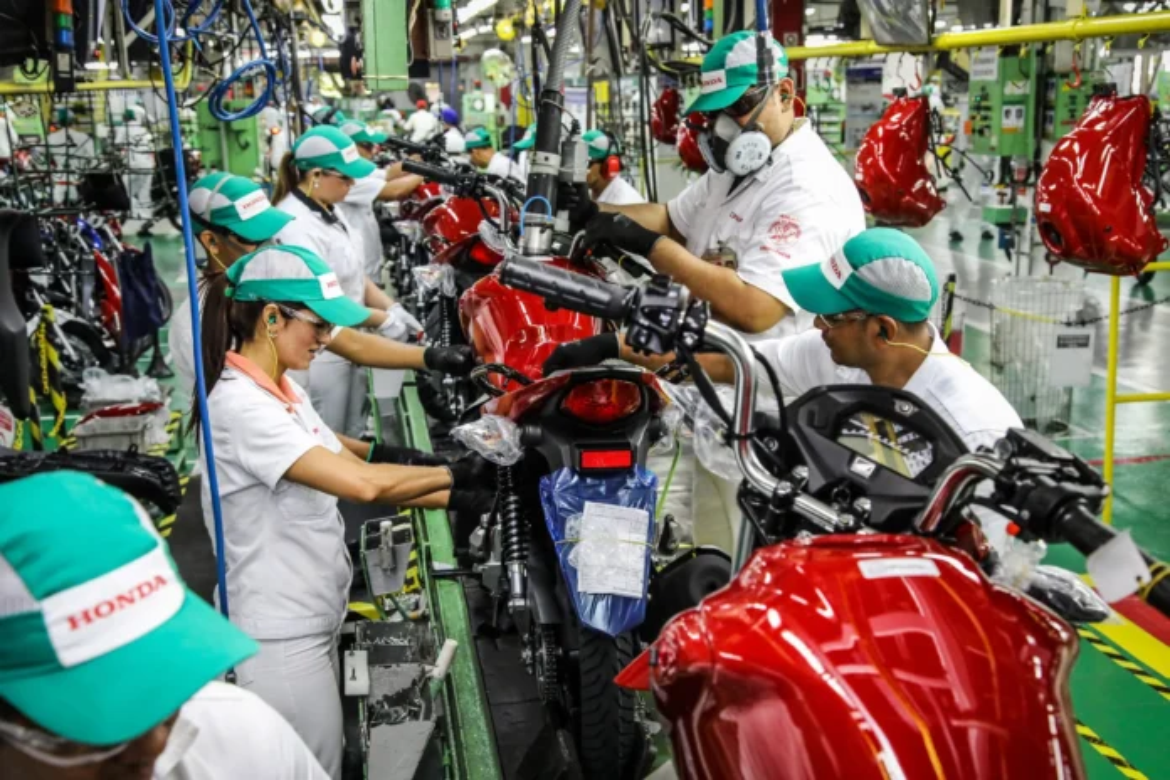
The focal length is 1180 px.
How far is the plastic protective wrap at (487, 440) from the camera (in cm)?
339.6
